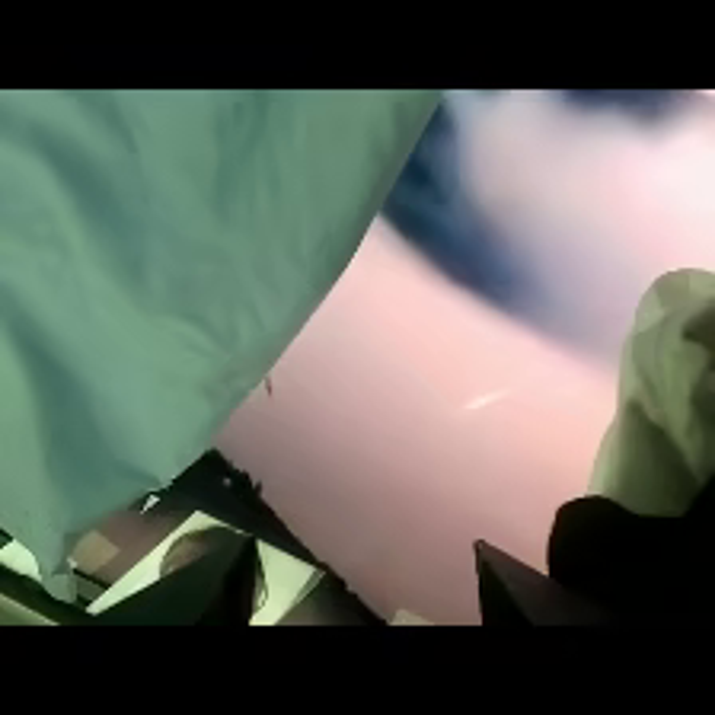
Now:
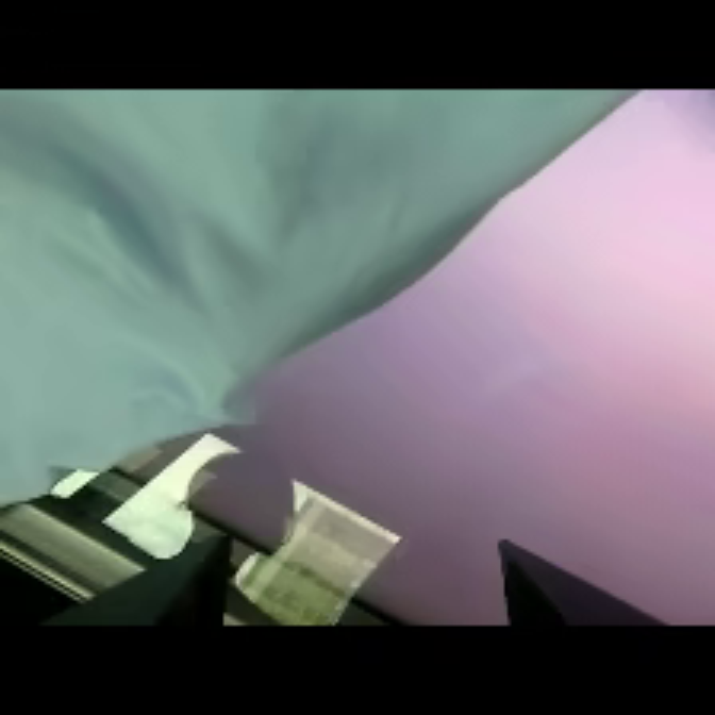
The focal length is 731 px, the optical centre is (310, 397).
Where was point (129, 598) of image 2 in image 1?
on the gripper
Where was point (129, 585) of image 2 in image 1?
on the gripper
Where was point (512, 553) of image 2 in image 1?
on the gripper
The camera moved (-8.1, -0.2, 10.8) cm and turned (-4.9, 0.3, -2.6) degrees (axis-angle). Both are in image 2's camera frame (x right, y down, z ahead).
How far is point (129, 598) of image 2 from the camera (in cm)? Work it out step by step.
Same point in image 1: it moves with the camera, so can't triangulate
Depth by eye ≈ 12.3 cm
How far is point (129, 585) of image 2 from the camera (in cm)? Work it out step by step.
Same point in image 1: it moves with the camera, so can't triangulate
Depth by eye ≈ 13.0 cm
